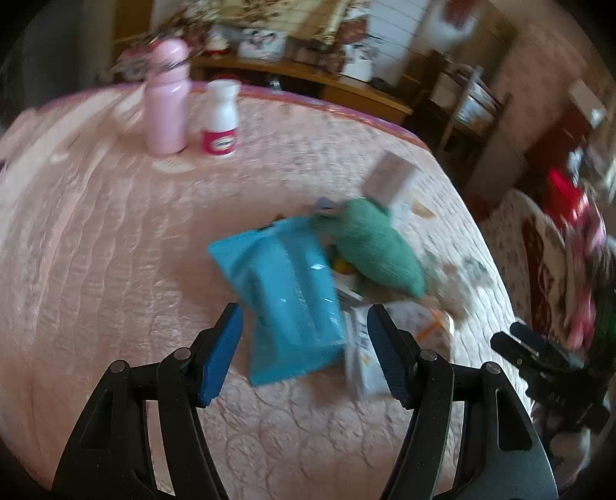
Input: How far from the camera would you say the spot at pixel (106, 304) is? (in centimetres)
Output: 15.0 centimetres from the camera.
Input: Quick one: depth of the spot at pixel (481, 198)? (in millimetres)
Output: 1128 millimetres from the camera.
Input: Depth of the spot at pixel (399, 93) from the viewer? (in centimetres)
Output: 127.5 centimetres from the camera.
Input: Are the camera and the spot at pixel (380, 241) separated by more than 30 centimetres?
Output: no
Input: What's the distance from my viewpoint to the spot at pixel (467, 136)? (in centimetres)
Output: Looks like 109.6 centimetres.
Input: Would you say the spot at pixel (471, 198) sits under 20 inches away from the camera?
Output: no
